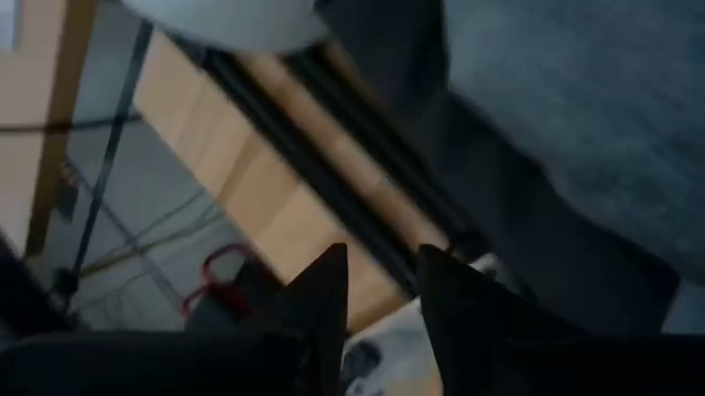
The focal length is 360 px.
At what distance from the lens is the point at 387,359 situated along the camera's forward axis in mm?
288

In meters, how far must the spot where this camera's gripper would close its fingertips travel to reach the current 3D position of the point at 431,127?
0.082

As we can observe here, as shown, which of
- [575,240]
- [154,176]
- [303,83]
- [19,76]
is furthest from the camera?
[154,176]

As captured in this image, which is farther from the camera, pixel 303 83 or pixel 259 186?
pixel 259 186

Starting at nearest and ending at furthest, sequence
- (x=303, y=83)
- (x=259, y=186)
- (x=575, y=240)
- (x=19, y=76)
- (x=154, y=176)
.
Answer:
1. (x=575, y=240)
2. (x=303, y=83)
3. (x=259, y=186)
4. (x=19, y=76)
5. (x=154, y=176)

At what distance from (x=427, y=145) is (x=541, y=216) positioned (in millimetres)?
61

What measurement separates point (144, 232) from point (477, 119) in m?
1.877

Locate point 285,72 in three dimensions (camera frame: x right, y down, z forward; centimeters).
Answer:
(-5.1, -9.5, 25.9)

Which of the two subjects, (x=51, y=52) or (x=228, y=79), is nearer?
(x=228, y=79)

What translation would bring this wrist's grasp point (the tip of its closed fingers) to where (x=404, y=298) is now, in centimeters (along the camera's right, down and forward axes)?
(2.7, 5.3, 15.6)

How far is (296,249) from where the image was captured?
1.028 ft

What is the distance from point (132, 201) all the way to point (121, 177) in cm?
12.1

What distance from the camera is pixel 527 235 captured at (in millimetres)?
165

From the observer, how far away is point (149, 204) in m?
1.601

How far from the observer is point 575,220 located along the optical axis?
16.0 centimetres

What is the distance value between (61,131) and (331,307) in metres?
0.526

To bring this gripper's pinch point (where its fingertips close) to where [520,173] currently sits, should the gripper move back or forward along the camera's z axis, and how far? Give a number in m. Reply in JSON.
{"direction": "forward", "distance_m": 0.054}

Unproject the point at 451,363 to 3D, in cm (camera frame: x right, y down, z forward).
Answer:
(2.1, 3.5, 7.8)

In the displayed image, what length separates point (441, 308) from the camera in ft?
0.269

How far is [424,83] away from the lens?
0.161m

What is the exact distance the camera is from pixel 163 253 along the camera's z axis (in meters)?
1.675

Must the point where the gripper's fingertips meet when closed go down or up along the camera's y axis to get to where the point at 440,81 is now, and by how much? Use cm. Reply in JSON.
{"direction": "up", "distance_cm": 7.3}

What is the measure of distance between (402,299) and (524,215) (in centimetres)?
13.3

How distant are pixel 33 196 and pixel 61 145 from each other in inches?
3.43

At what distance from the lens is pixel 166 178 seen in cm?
147.6

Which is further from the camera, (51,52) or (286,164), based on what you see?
(51,52)

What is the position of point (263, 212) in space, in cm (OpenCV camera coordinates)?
(-8.2, 1.0, 31.8)
